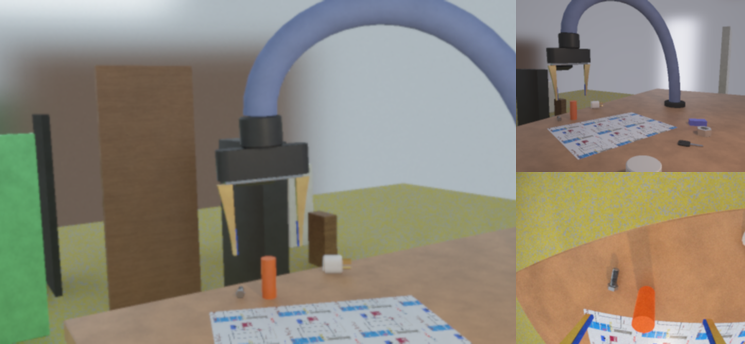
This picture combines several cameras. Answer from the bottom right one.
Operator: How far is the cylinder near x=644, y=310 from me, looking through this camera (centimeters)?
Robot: 12.3 centimeters
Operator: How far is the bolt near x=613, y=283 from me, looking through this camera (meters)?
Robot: 0.167 meters
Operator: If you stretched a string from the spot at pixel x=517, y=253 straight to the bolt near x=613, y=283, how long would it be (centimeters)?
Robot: 149.2 centimeters
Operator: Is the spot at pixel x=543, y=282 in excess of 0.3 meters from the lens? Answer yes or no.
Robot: no
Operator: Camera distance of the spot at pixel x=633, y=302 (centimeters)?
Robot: 18.1 centimeters
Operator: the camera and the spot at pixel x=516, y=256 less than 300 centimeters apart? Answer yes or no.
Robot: yes
